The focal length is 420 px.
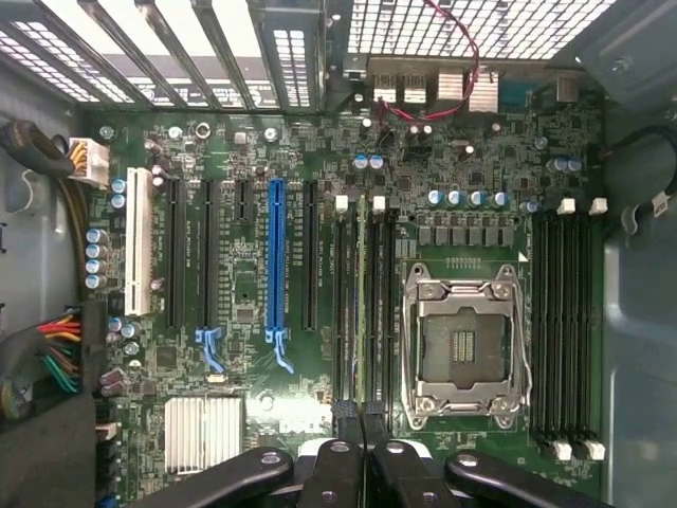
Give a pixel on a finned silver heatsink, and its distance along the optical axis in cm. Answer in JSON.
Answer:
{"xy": [202, 432], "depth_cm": 24.7}

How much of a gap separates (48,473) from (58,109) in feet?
0.623

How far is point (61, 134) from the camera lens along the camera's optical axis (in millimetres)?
238

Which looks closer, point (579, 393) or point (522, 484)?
point (522, 484)

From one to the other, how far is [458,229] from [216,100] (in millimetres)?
162

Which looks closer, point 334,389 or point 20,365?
point 20,365

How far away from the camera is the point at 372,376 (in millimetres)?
256

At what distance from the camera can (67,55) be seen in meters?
0.187

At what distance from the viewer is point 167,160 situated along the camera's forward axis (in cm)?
25.4

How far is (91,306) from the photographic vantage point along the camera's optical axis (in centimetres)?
23.5

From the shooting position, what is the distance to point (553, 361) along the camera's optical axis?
25.7 cm

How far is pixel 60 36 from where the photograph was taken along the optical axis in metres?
0.171

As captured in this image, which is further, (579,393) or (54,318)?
(579,393)

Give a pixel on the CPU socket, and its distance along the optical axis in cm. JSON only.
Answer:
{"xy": [463, 345], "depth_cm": 25.7}

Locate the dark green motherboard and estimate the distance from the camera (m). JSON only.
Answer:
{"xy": [242, 307], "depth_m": 0.256}

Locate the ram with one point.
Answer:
(361,305)

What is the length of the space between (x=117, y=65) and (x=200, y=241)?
0.102 m

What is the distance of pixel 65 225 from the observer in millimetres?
241

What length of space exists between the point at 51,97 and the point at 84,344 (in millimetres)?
137

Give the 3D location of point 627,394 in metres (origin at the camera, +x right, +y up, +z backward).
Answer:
(0.172, -0.080, -0.244)

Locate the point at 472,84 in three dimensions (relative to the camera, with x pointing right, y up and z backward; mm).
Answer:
(74, 97, -229)
